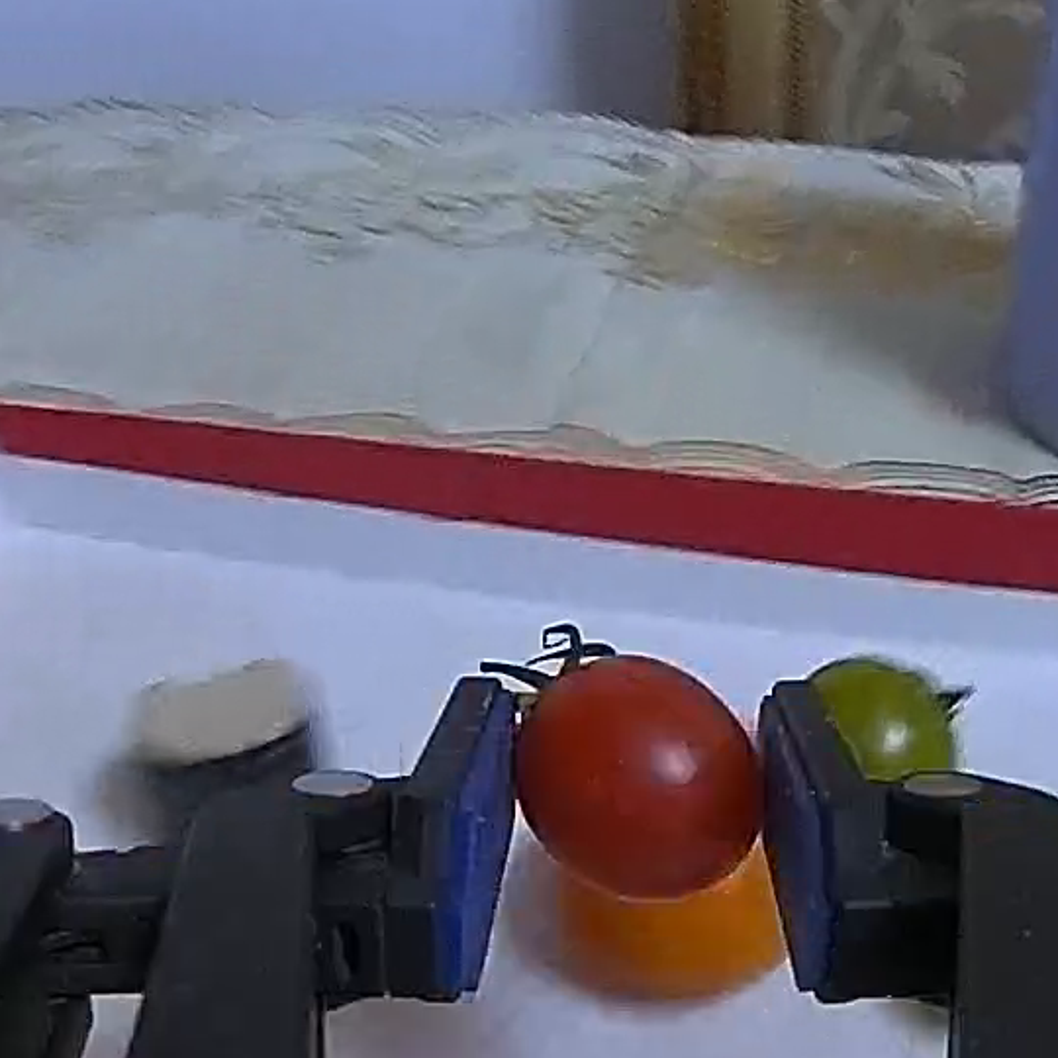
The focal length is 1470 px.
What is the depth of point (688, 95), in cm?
89.4
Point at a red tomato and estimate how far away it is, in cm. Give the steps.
Location: (633, 761)
Opposite edges: (637, 657), (637, 898)
Span in the image = 898 − 657 = 241 px
True span ≈ 2.2 cm
Depth = focal length × true span ÷ span in the image = 1470 × 2.2 ÷ 241 = 13.4 cm
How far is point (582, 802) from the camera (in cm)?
12.6
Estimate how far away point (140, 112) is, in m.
0.719
